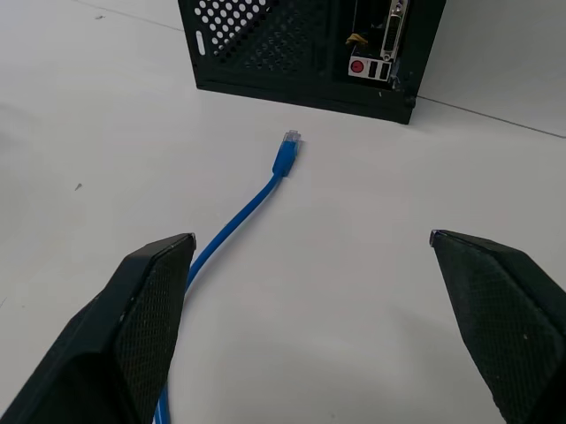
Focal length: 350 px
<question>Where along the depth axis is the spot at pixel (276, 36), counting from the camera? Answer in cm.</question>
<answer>Approximately 26.2 centimeters.</answer>
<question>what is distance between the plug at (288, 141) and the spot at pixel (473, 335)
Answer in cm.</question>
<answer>Approximately 19.3 centimeters.</answer>
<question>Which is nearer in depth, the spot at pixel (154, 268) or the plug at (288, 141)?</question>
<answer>The spot at pixel (154, 268).</answer>
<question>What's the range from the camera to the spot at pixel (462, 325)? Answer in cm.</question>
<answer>Approximately 8.8 centimeters.</answer>
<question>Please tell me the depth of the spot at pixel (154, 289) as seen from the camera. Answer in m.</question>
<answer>Approximately 0.072 meters.</answer>
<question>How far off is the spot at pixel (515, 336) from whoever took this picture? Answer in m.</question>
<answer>Approximately 0.068 meters.</answer>
